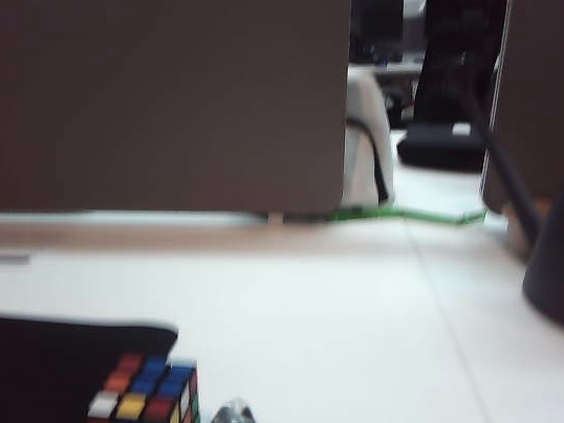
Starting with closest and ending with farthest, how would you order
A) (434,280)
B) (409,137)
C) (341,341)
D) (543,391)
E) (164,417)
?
(164,417), (543,391), (341,341), (434,280), (409,137)

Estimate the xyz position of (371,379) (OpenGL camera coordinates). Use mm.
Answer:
(78, -147, -415)

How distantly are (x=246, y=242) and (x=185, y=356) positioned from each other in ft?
0.852

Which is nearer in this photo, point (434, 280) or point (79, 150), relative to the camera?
point (434, 280)

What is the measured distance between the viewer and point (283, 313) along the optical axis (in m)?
0.512

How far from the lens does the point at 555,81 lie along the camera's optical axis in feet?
2.056

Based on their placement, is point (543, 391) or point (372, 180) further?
point (372, 180)

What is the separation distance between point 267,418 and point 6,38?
2.007 ft

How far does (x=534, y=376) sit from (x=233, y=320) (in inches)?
11.27

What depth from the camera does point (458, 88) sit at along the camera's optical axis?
0.638 meters

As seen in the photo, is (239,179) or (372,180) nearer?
(239,179)

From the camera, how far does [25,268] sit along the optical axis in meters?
0.615

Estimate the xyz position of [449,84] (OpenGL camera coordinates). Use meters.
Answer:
(0.223, 0.170, -0.643)

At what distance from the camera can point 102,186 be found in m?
0.733

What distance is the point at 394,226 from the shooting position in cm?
73.7

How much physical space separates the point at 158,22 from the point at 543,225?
20.96 inches

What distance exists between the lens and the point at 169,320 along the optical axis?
0.502m

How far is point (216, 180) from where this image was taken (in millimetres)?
716

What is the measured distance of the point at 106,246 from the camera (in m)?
0.676

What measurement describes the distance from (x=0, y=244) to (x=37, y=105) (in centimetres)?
20.7

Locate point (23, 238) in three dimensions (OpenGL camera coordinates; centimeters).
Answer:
(-38.2, -4.0, -70.6)

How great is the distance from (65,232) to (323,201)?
39.3 centimetres

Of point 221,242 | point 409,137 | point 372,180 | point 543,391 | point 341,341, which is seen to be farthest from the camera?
point 409,137
